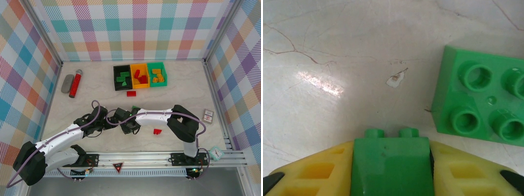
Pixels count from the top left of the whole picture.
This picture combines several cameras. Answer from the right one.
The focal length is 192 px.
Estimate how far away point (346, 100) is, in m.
0.092
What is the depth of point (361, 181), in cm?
7.5
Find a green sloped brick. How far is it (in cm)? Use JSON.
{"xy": [391, 172], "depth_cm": 7.6}
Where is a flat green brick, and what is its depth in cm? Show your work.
Position in the image: (497, 103)
Endpoints: (486, 140), (501, 56)
Size in the image = √((501 − 486)² + (140 − 56)²) = 85 px
True size ≈ 3.0 cm
Distance = focal length × true size / size in the image = 192 × 3.0 / 85 = 6.8 cm
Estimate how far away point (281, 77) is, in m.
0.092
